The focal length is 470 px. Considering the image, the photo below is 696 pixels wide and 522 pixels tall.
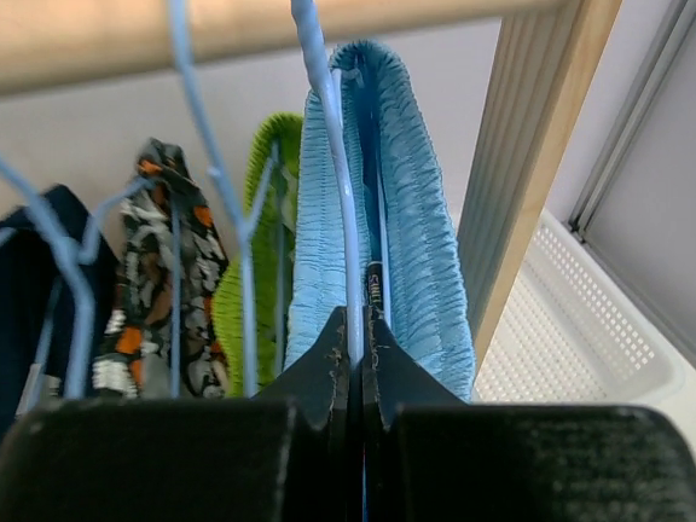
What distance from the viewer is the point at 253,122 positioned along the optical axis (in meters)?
0.488

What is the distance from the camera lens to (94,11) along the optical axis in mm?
126

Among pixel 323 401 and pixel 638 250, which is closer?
pixel 323 401

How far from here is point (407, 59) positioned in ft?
1.661

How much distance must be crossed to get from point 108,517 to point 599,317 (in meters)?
0.737

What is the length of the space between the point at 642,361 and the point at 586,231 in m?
0.340

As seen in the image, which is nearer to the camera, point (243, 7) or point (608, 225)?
point (243, 7)

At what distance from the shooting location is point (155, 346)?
0.925 ft

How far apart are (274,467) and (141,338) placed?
262mm

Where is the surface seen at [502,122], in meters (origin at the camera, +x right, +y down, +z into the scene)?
(0.073, -0.065, 0.219)

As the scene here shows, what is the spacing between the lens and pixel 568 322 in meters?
0.708

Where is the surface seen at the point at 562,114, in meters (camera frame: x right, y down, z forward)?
(0.087, -0.060, 0.188)

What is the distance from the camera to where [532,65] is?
18.8 centimetres

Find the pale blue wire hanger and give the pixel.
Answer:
[335, 148]

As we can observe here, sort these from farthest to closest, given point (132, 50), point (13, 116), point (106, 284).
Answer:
point (13, 116), point (106, 284), point (132, 50)

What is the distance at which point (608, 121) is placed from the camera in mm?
718

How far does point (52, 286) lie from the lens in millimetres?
306

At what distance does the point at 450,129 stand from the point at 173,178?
15.58 inches
